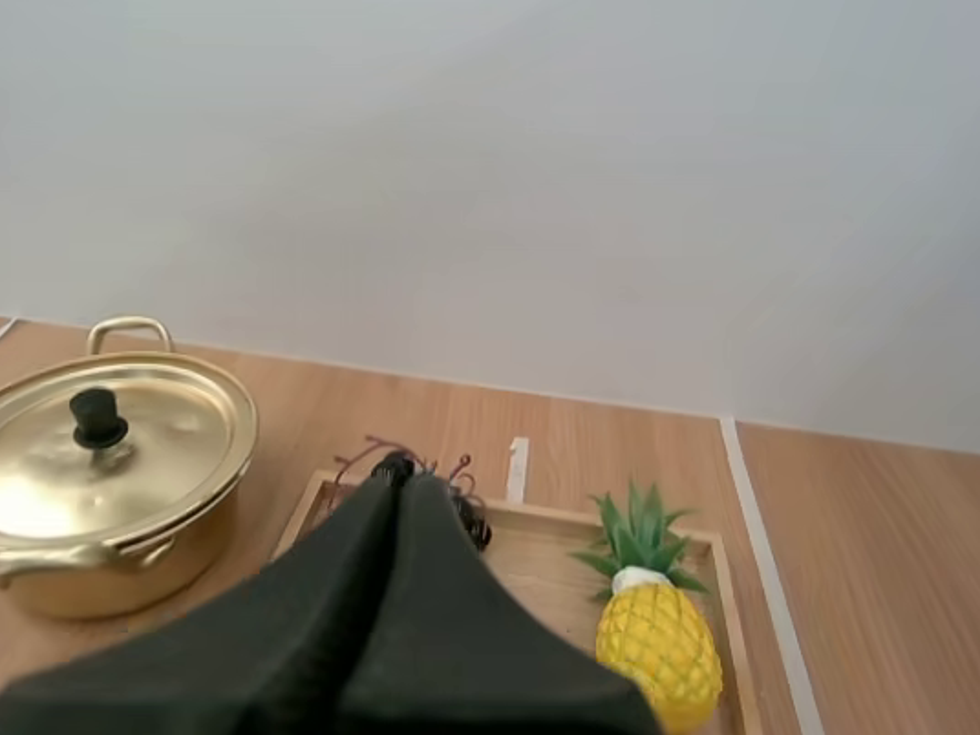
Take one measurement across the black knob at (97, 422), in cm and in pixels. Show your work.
Physical size: about 3.4 cm
Opposite edges: (82, 391), (109, 447)
Size in pixels = sqrt((109 - 82)^2 + (447 - 391)^2) = 62 px
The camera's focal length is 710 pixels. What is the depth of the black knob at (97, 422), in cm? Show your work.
Distance = focal length * physical size / size in pixels = 710 * 3.4 / 62 = 38.9 cm
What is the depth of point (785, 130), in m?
0.458
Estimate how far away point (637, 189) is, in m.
0.491
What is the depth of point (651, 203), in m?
0.495
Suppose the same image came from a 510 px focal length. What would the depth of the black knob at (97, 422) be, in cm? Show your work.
Distance = focal length * physical size / size in pixels = 510 * 3.4 / 62 = 28.0 cm
